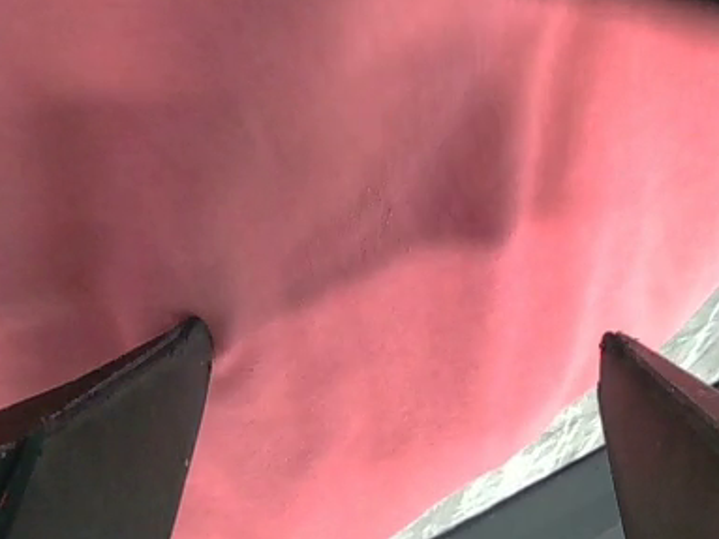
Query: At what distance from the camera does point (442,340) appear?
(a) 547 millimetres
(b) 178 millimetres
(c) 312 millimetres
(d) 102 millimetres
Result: b
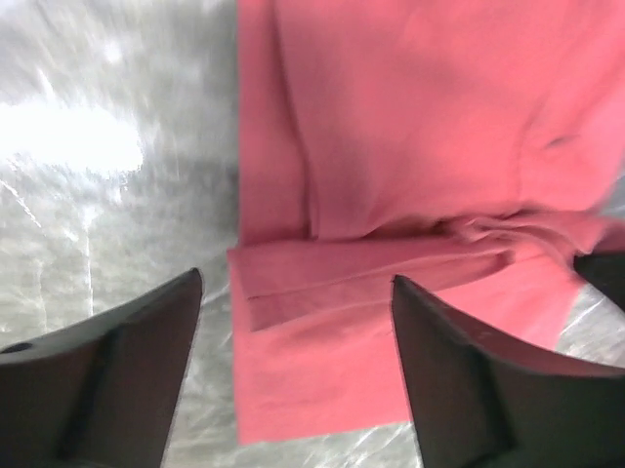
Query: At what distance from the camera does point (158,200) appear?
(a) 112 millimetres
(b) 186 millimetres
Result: b
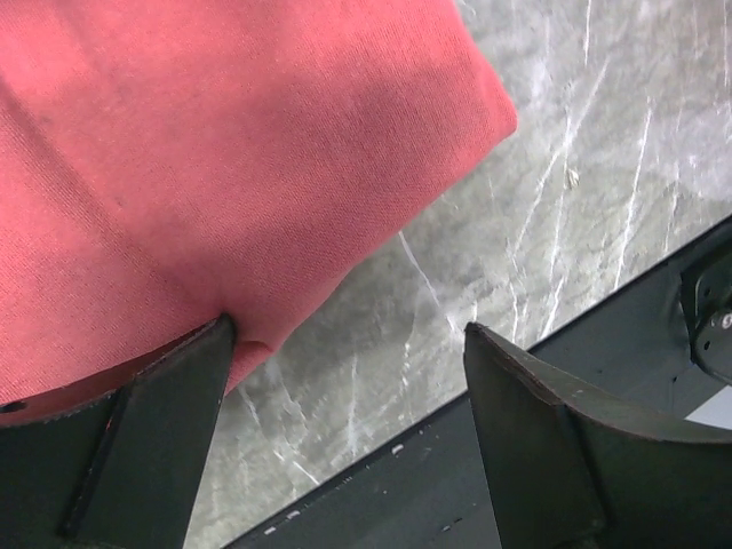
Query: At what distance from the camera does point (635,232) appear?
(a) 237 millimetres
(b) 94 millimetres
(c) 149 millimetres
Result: a
